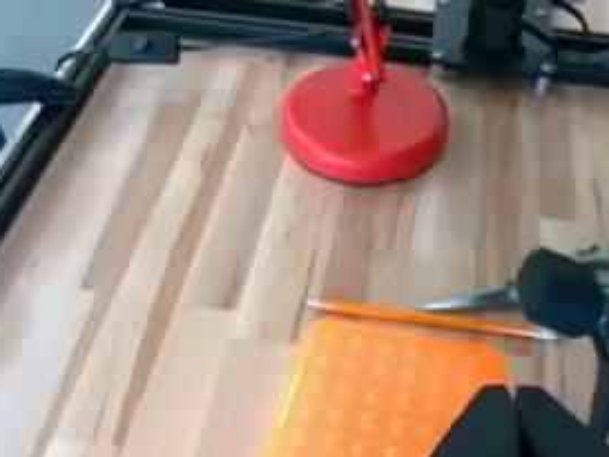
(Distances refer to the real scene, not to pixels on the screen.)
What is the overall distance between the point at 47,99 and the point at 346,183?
0.26 metres

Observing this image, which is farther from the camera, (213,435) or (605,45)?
(605,45)

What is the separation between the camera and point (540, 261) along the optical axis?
0.38 m

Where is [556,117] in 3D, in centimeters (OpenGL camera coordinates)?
(25.0, 11.3, -69.9)

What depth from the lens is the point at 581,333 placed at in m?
0.36

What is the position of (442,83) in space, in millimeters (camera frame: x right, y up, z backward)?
(143, 148, -741)

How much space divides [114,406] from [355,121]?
314 mm

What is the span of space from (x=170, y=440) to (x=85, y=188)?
0.828 feet

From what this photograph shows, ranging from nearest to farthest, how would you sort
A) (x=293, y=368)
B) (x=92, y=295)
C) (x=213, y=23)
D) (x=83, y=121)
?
1. (x=293, y=368)
2. (x=92, y=295)
3. (x=83, y=121)
4. (x=213, y=23)

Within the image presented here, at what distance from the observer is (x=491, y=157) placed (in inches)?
25.87

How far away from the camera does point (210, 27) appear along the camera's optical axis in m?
0.79

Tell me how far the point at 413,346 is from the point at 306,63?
14.69 inches

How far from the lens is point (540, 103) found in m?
0.71

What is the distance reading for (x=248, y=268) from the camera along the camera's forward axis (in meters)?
0.57

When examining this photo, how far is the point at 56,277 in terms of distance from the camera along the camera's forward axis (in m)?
0.57

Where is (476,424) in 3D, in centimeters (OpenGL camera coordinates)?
(2.1, -2.5, -8.7)

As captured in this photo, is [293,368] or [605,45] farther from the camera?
[605,45]

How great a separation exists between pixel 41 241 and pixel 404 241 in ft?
0.91

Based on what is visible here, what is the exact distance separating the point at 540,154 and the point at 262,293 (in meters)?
0.30

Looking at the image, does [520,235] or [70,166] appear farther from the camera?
[70,166]

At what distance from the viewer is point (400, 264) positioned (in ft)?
1.86

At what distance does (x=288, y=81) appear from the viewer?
29.29 inches

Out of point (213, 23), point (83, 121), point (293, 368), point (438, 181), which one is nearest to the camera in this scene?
point (293, 368)
